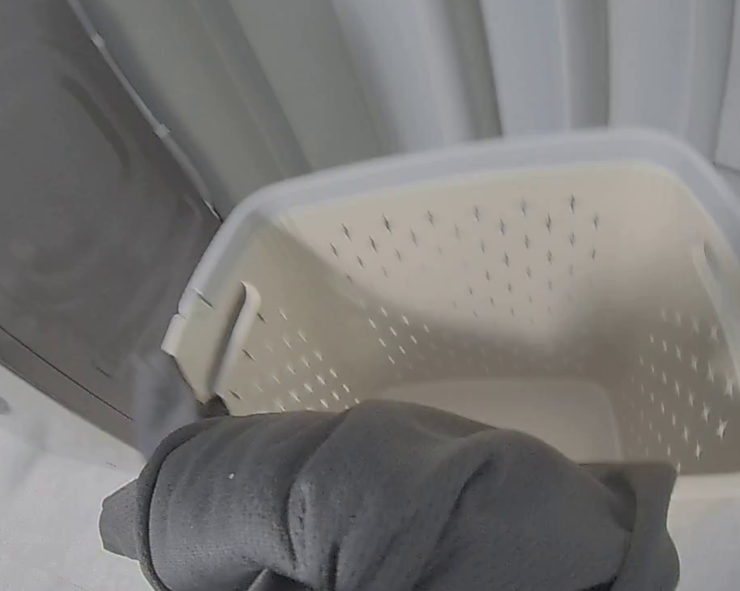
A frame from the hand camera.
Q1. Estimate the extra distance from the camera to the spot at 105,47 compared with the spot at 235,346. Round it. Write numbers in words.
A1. ten centimetres

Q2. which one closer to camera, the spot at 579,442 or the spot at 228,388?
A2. the spot at 228,388

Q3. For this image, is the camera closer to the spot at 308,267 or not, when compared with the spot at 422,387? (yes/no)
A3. yes

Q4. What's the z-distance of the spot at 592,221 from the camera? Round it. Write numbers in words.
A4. thirty-two centimetres

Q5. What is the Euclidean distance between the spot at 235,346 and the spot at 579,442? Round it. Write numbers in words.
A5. forty-two centimetres

